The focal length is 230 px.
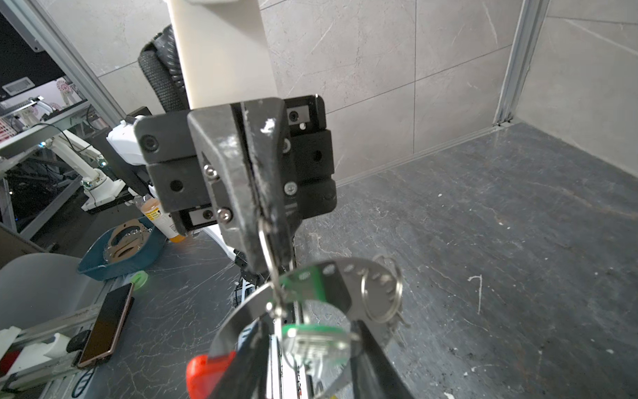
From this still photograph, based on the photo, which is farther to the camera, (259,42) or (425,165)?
(425,165)

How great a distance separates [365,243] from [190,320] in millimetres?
421

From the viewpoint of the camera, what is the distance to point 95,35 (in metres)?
0.450

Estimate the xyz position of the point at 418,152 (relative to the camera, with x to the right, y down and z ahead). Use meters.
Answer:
(0.328, -0.145, 0.786)

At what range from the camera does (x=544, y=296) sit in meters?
0.388

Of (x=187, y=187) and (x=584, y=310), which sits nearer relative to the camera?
(x=187, y=187)

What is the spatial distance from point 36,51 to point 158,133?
31.10 inches

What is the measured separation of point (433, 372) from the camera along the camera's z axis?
357 millimetres

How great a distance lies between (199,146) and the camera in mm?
99

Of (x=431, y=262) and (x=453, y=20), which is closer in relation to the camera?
(x=431, y=262)

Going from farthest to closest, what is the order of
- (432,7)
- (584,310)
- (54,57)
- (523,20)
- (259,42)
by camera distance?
(523,20), (432,7), (54,57), (584,310), (259,42)

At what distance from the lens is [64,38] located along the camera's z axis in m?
0.440

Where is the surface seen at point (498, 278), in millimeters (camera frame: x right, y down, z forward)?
(312, 129, 422)

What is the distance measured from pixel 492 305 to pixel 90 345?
808mm

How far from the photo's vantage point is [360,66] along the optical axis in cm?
59.3

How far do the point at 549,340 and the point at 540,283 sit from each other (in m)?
0.086

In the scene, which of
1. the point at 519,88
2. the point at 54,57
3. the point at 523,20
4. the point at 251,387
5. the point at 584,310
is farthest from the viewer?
the point at 519,88

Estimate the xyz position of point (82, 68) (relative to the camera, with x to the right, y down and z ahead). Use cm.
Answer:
(-49.6, -25.7, 46.6)

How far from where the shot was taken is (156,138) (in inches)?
4.20

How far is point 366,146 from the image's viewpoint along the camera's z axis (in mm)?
732

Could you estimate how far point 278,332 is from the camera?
0.074 m

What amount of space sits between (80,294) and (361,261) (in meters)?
1.142

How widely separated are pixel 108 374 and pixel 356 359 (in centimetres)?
66.7
